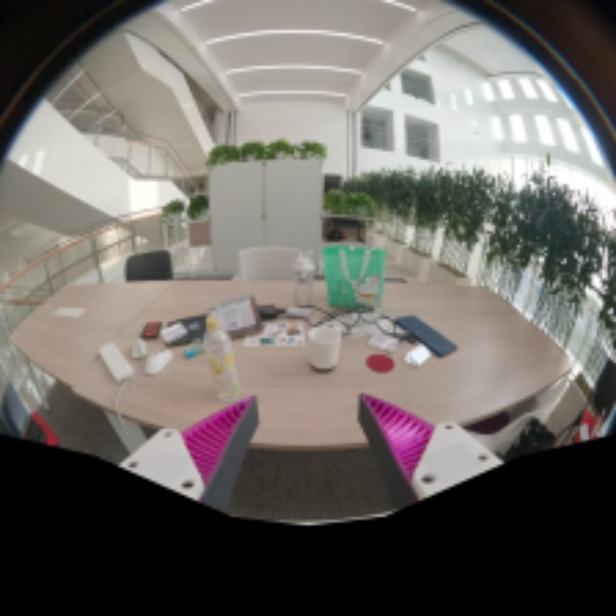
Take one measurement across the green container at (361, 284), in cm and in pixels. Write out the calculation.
True size ≈ 24.4 cm
Edges: (325, 276), (383, 276)
Size in pixels = 383 - 325 = 58 px
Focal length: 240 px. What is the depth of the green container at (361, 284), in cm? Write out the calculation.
Depth = focal length · true size / size in pixels = 240 · 24.4 / 58 = 101.0 cm
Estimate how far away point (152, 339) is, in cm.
76.8
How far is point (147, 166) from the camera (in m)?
3.951
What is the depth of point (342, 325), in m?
0.907
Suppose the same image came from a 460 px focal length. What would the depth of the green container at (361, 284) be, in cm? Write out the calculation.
Depth = focal length · true size / size in pixels = 460 · 24.4 / 58 = 193.5 cm
